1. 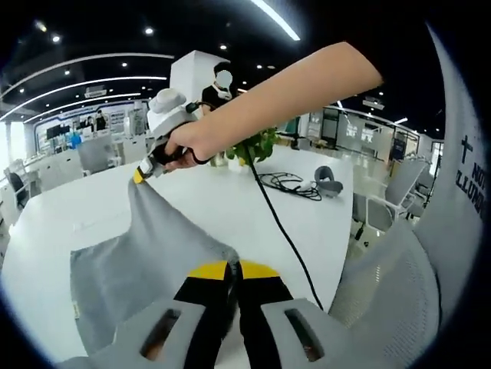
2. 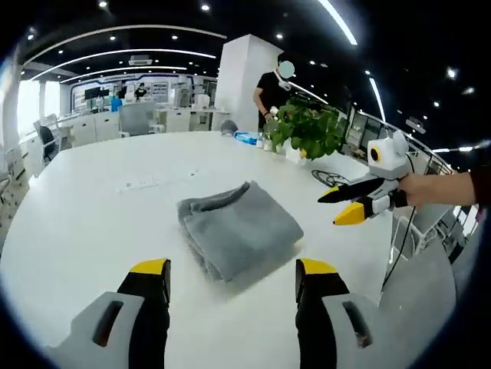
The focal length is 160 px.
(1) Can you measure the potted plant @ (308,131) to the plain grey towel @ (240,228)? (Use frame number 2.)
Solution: It comes to 590 millimeters.
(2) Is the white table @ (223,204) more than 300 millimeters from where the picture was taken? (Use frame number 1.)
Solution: yes
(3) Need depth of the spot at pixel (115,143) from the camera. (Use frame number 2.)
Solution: Approximately 659 millimeters.
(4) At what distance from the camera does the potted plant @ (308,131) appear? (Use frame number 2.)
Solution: Around 649 millimeters.
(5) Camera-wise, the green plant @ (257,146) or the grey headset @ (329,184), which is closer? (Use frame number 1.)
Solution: It looks like the grey headset is nearer.
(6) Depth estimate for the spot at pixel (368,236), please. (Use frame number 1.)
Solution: Depth: 1424 millimeters.
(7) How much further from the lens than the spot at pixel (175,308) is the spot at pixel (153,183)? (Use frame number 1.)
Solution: Something like 589 millimeters.
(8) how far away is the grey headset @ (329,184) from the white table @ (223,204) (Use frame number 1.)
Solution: The distance is about 431 millimeters.
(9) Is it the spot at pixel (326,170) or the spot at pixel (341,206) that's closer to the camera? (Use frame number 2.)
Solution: The spot at pixel (341,206), by the look of it.
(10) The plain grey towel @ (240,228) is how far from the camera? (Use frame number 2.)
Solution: 259 millimeters, roughly.
